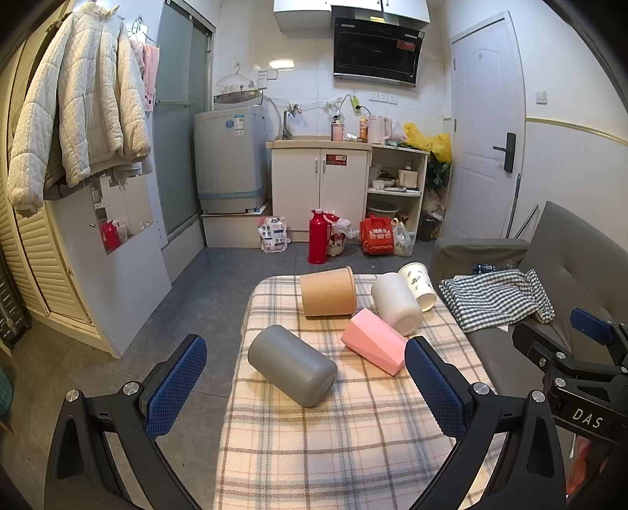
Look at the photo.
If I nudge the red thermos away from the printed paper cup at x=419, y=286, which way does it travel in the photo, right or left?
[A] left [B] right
A

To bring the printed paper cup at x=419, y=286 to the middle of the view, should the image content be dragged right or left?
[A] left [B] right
A

